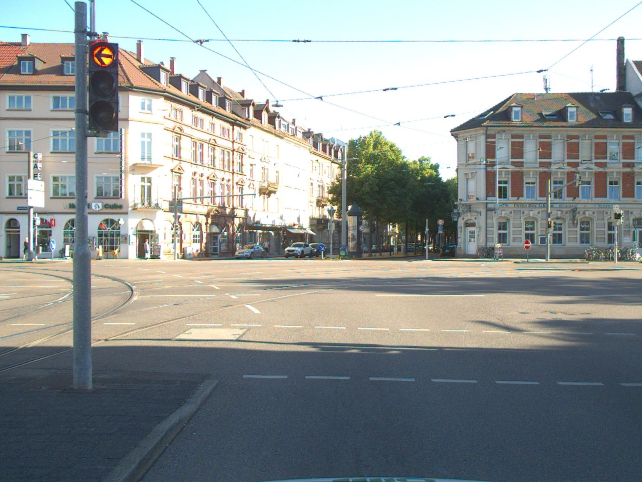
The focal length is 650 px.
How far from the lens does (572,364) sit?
7.95m

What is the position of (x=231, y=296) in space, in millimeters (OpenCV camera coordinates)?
(-2192, 1294, 16064)

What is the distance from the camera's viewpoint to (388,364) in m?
7.84

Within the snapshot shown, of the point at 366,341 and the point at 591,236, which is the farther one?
the point at 591,236

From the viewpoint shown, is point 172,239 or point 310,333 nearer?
point 310,333

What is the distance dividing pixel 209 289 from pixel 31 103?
156 ft

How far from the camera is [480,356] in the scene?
332 inches

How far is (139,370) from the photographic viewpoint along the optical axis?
7.22 metres

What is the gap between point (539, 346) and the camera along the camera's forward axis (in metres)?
9.17

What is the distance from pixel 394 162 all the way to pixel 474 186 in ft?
43.7

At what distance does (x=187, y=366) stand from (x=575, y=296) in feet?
40.6

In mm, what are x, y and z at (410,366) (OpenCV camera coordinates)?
(1056, 1412, 7636)

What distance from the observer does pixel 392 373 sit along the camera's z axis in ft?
23.9

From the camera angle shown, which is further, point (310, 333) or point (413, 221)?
point (413, 221)

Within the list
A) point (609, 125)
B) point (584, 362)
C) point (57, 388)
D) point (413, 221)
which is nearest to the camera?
point (57, 388)

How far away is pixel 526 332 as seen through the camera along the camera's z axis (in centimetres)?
1054

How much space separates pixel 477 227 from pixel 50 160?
3822 cm

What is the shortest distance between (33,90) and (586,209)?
49.9 m

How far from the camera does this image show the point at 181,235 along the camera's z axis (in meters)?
63.2

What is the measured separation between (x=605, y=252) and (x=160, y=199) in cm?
3874

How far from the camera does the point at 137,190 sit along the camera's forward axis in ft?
191

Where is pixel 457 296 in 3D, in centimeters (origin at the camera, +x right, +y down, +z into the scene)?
(351, 136, 1655)

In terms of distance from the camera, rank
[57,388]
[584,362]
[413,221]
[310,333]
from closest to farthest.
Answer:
[57,388], [584,362], [310,333], [413,221]
